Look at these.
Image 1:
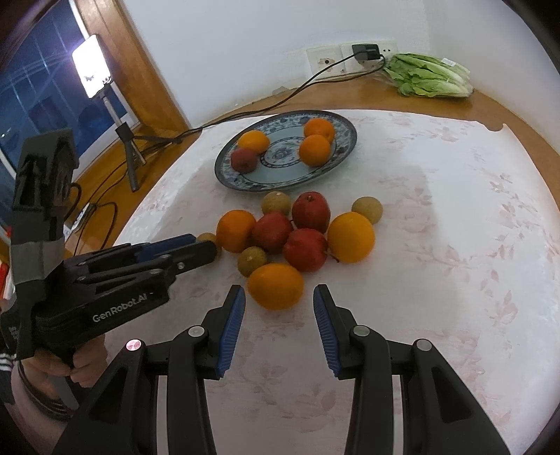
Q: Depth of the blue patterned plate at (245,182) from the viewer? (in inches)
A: 9.2 inches.
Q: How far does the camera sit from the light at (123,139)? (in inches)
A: 13.5 inches.
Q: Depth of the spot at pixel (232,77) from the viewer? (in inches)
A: 15.4 inches.
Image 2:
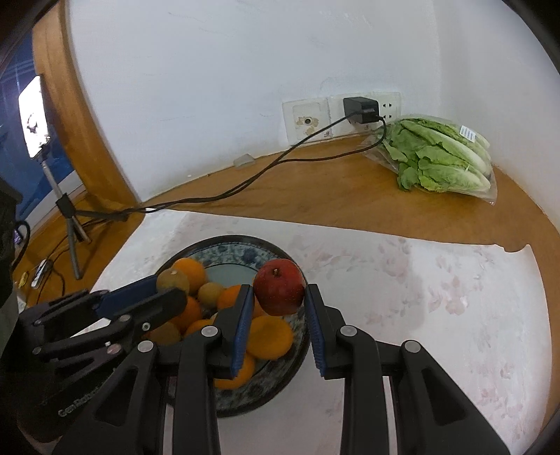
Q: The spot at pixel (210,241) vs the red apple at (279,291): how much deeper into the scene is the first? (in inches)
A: 4.6 inches.
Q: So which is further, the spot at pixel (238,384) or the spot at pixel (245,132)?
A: The spot at pixel (245,132).
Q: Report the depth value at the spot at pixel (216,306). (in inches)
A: 6.7 inches.
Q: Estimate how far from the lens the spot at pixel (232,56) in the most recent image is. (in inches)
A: 10.1 inches.
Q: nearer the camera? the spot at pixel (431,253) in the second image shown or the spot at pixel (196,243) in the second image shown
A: The spot at pixel (431,253) in the second image shown.
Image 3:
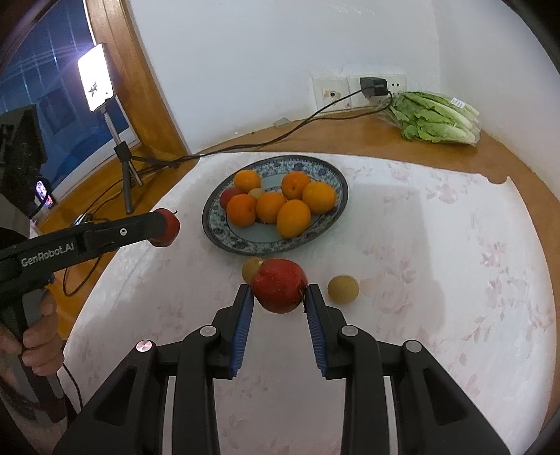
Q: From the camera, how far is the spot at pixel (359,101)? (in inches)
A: 17.2 inches.
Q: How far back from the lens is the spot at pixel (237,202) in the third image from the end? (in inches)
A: 8.9 inches.
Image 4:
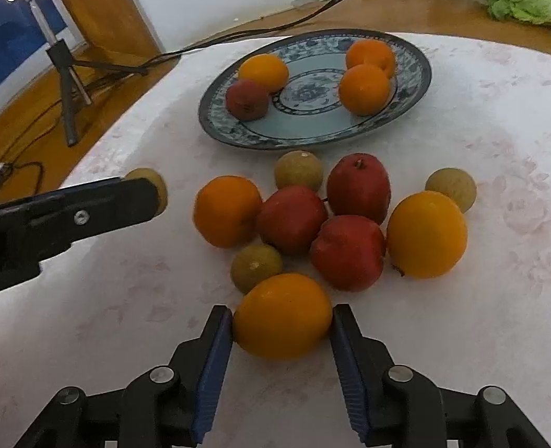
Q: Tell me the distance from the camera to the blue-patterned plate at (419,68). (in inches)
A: 7.7 inches.
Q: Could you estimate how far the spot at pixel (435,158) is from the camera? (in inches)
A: 6.5 inches.
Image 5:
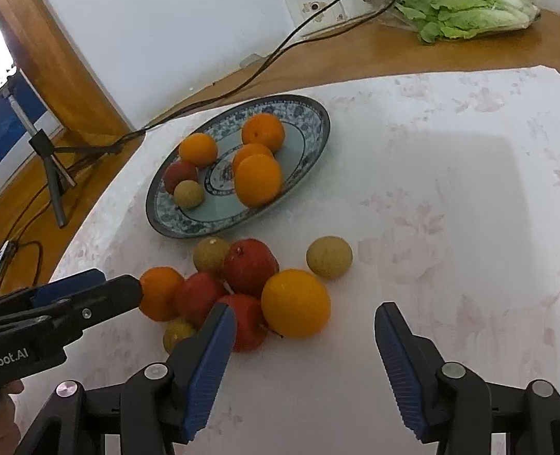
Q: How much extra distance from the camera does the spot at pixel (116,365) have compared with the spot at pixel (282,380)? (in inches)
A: 1.8 inches.
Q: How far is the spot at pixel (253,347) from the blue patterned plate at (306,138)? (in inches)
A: 6.8 inches.
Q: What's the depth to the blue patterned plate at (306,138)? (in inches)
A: 10.0 inches.
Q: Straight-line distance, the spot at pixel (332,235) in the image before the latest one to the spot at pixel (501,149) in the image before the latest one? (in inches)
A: 4.9 inches.
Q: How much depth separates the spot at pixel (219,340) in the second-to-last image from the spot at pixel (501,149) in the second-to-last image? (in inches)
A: 2.3 inches.
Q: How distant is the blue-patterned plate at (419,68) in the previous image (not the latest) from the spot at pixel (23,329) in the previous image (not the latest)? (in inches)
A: 13.9 inches.
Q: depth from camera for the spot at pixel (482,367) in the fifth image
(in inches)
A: 4.4 inches.
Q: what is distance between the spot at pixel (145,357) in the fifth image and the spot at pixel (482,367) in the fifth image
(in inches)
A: 7.8 inches.
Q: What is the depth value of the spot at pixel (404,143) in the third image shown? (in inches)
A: 12.3 inches.
